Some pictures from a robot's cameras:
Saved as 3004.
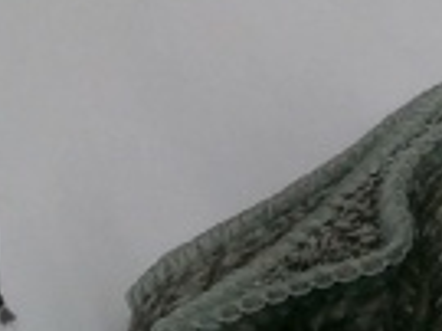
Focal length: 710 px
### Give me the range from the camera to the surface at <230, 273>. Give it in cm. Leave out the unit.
14

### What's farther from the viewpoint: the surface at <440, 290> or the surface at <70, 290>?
surface at <70, 290>

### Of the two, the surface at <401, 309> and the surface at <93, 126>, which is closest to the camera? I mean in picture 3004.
surface at <401, 309>

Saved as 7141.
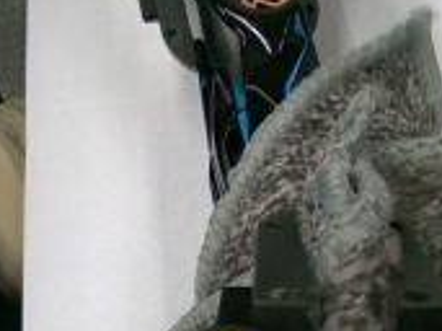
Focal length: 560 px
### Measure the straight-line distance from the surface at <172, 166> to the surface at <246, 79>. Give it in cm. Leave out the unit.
6

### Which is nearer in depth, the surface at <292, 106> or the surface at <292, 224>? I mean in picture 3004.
surface at <292, 224>

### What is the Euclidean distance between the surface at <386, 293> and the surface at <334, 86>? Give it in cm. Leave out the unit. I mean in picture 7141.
5

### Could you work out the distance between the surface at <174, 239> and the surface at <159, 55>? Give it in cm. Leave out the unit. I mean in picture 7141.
8

